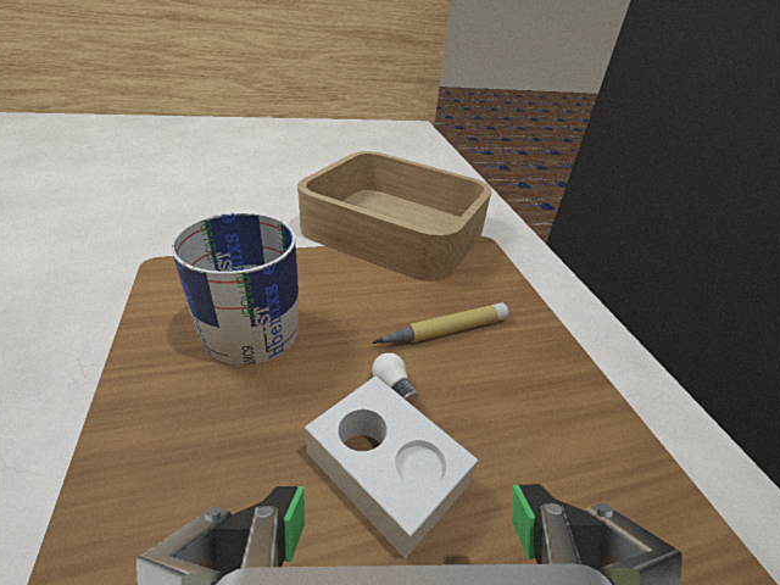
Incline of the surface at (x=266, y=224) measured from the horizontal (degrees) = 90
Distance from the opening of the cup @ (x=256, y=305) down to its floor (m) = 0.06
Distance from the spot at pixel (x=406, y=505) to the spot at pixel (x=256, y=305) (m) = 0.13
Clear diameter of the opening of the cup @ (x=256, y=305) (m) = 0.06
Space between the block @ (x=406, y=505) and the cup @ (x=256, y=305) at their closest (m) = 0.06
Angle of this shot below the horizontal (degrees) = 38
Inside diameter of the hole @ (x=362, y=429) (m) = 0.02
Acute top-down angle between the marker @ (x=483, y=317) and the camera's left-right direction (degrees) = 22
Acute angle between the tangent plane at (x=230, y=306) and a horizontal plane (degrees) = 89
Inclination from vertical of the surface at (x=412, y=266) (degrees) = 0
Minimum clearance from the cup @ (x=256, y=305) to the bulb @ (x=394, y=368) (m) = 0.06
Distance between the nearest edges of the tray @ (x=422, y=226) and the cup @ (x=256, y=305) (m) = 0.08
